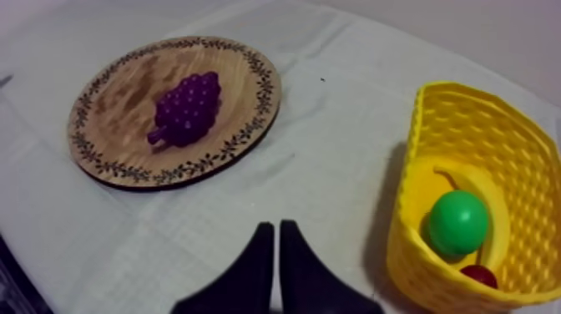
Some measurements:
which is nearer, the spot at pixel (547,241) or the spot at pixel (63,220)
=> the spot at pixel (547,241)
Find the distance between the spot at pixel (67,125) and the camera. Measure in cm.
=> 38.2 cm
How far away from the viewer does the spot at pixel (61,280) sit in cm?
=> 24.9 cm
